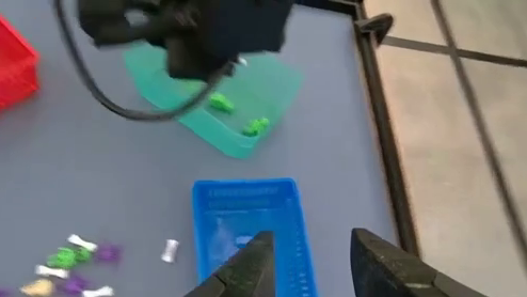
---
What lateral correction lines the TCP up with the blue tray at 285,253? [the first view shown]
left 0.6 cm
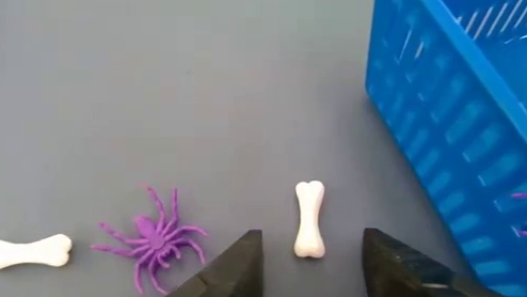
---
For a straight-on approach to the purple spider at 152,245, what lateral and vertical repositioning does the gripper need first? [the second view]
left 5.0 cm, up 0.3 cm
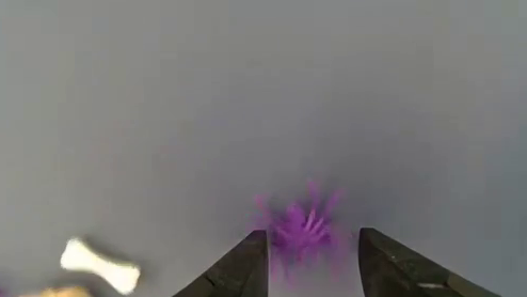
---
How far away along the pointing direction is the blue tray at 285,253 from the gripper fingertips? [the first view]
25.5 cm
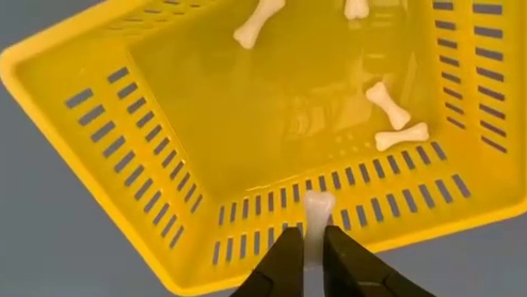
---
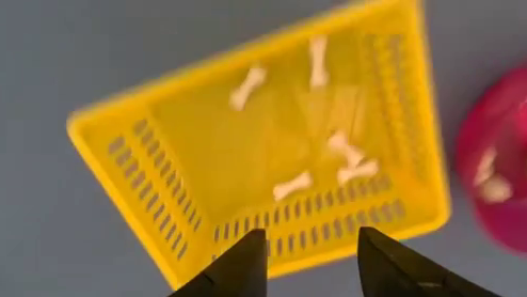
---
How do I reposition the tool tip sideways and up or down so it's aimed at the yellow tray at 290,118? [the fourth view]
left 0.6 cm, up 3.0 cm
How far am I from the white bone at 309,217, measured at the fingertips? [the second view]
1.0 cm
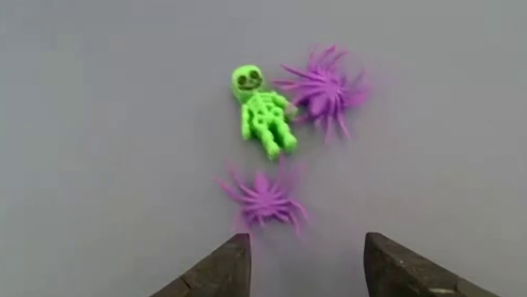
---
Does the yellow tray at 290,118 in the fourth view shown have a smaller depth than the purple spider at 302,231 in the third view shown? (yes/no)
no
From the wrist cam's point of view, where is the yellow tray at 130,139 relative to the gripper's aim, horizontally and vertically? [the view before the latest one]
left 8.9 cm, up 1.8 cm
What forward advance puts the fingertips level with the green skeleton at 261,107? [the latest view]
2.9 cm
